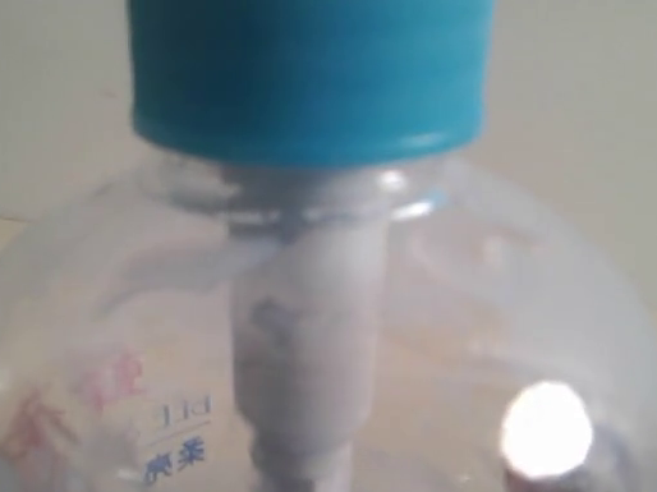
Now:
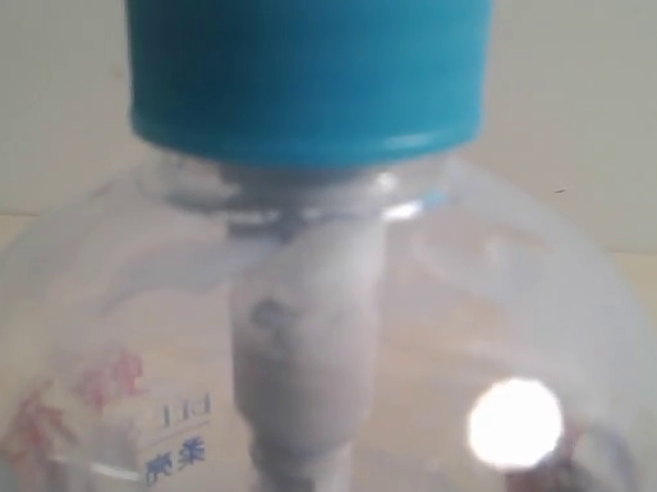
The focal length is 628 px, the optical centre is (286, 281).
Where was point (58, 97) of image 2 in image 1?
[43, 112]
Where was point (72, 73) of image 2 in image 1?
[61, 91]
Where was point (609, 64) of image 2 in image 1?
[569, 137]
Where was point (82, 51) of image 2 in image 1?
[74, 72]
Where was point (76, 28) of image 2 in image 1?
[69, 49]
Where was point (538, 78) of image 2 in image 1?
[507, 143]
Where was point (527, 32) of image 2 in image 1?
[501, 102]
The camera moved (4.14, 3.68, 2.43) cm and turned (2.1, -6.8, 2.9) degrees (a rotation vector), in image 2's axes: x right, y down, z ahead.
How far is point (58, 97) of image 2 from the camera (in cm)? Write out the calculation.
In image 1: (43, 112)
Lens distortion: small
With the camera's turn undone = (43, 112) rotated by (-2.1, 6.8, -2.9) degrees = (120, 152)
Shift in x = 120 − 58 = 62 px
Pixels from centre = 120 − 286 = -166 px
Depth = (focal length × move right − pixels from centre × move ahead) ÷ shift = (628 × 4.14 − (-166) × 2.43) ÷ 62 = (2599.92 − (-403.38)) ÷ 62 = 3003.3 ÷ 62 = 48.4 cm
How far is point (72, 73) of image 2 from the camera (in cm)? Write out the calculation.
In image 1: (61, 91)
Lens distortion: small
With the camera's turn undone = (61, 91) rotated by (-2.1, 6.8, -2.9) degrees = (136, 131)
Shift in x = 136 − 72 = 64 px
Pixels from centre = 136 − 286 = -150 px
Depth = (focal length × move right − pixels from centre × move ahead) ÷ shift = (628 × 4.14 − (-150) × 2.43) ÷ 64 = (2599.92 − (-364.5)) ÷ 64 = 2964.42 ÷ 64 = 46.3 cm
